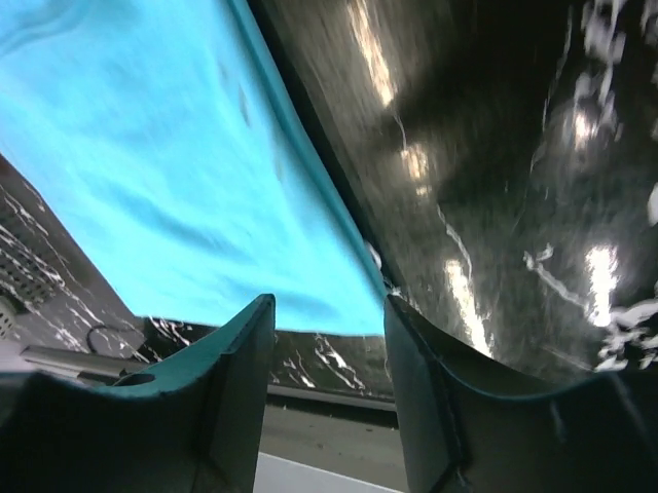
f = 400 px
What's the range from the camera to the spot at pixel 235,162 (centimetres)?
17.9 cm.

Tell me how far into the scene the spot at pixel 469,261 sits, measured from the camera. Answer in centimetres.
17.1 cm.

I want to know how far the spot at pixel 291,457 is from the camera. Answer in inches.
17.9 in.

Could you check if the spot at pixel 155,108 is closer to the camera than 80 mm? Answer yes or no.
No.

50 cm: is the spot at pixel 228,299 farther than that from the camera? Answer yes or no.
No.

